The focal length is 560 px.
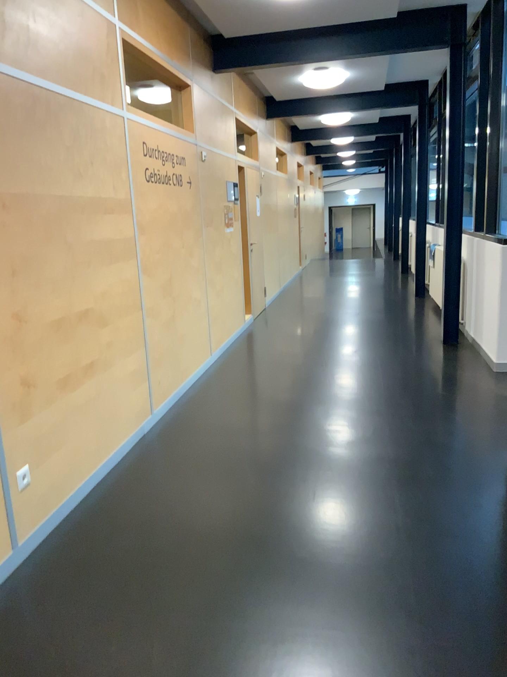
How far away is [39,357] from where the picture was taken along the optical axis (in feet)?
8.40

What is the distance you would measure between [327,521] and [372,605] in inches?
23.1

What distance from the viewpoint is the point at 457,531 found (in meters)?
2.50

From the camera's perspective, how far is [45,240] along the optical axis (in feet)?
8.57

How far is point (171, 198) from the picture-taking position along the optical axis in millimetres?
4375

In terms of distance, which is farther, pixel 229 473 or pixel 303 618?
pixel 229 473

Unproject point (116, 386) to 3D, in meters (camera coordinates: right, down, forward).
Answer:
(-0.82, 0.33, 3.38)

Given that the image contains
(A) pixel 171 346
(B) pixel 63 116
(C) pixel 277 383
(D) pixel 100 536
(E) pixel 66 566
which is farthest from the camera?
(C) pixel 277 383

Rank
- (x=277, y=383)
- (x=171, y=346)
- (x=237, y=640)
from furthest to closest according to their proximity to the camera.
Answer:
(x=277, y=383) → (x=171, y=346) → (x=237, y=640)

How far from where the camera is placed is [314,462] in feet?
10.7

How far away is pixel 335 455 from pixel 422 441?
572mm

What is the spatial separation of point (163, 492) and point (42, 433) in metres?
0.75

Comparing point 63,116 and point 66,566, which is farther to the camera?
point 63,116

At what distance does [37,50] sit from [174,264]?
6.51 ft

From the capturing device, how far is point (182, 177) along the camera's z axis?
4660 mm

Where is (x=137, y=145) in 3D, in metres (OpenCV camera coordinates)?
(-0.76, -1.23, 3.74)

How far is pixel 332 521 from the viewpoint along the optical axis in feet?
8.63

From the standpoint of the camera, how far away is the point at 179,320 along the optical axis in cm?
457

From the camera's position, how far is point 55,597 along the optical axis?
2199 mm

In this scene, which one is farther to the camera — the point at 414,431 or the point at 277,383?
the point at 277,383

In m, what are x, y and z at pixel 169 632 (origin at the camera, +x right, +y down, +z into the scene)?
(-0.29, 1.06, 1.98)

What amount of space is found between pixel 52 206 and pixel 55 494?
1372 millimetres

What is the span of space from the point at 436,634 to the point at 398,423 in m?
1.96
